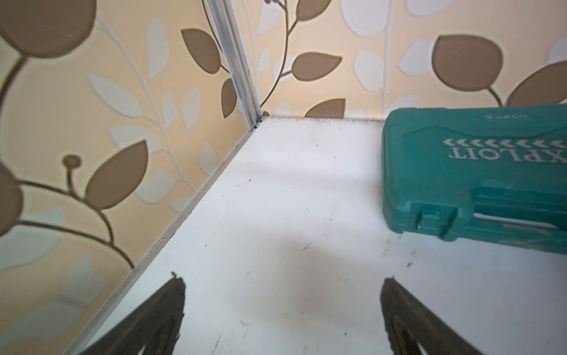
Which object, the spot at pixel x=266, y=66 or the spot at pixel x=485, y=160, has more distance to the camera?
The spot at pixel x=266, y=66 is more distant.

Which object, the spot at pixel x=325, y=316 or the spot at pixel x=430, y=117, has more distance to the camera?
The spot at pixel x=430, y=117 is more distant.

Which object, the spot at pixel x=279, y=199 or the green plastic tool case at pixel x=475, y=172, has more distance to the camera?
The spot at pixel x=279, y=199 is more distant.

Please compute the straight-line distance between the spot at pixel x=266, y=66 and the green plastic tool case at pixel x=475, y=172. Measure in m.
About 0.414 m, straight-line.

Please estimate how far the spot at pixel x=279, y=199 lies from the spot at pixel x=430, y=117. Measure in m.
Just about 0.245 m.

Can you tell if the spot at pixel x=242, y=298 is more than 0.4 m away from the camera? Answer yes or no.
No

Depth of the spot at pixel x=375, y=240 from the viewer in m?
Roughly 0.236 m from the viewpoint.

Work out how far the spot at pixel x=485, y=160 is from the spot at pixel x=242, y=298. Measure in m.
My estimate is 0.301 m.

